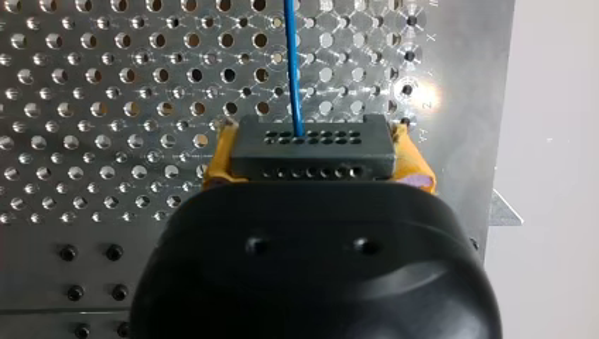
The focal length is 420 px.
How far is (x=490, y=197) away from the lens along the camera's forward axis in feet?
0.94

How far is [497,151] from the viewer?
0.911 ft

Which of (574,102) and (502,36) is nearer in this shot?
(502,36)

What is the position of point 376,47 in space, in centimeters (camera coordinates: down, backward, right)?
(-7.7, -25.6, 4.7)

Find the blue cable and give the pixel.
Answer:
[293, 64]

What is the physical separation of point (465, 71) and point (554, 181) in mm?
112

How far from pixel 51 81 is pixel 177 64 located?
2.99 inches

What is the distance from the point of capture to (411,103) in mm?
267

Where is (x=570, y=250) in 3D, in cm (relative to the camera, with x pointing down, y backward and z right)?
(5.8, -32.1, 20.5)

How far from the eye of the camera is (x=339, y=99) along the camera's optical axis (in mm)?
264

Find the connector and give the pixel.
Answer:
(311, 158)

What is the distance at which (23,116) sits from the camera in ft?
0.85

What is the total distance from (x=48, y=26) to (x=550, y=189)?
344 millimetres

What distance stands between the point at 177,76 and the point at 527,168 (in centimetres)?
24.4

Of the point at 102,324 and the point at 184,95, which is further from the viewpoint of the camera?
the point at 102,324

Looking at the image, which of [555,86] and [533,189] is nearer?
[555,86]

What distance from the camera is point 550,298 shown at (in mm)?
337

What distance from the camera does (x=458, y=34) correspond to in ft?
0.84

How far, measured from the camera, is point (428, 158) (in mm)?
277
